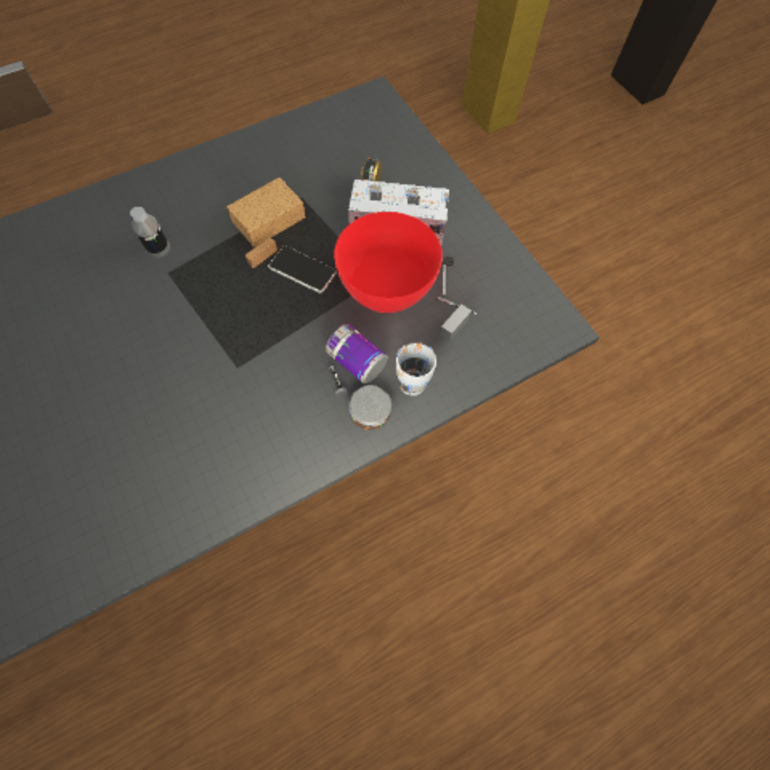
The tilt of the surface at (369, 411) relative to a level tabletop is 0 degrees.
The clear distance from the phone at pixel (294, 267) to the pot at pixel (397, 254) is 1.2 in.
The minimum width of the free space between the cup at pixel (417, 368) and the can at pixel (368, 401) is 1.2 in.
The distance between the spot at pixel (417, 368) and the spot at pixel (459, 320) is 5.5 in.
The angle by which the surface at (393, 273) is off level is 0 degrees.
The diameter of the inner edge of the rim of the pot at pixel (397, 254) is 8.7 in.
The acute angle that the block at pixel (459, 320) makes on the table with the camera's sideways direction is 51 degrees.
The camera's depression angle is 66 degrees.
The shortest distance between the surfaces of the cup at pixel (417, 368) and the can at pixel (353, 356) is 1.2 in.
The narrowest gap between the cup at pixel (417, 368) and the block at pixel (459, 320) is 3.8 in.
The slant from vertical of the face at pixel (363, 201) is 90 degrees.
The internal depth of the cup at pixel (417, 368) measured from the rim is 4.2 in.
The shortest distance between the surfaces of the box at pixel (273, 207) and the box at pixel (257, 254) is 0.8 in.
